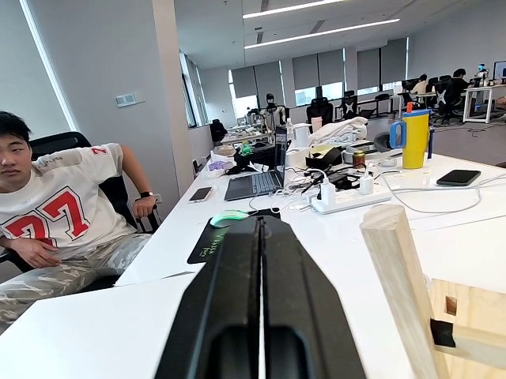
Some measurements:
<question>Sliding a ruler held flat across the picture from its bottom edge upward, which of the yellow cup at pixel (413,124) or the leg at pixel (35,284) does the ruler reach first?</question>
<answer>The leg</answer>
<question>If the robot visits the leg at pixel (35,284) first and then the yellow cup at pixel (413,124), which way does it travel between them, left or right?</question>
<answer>Right</answer>
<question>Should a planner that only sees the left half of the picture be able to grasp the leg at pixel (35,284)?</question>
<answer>Yes</answer>
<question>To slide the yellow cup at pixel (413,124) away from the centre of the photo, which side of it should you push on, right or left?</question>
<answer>Left</answer>
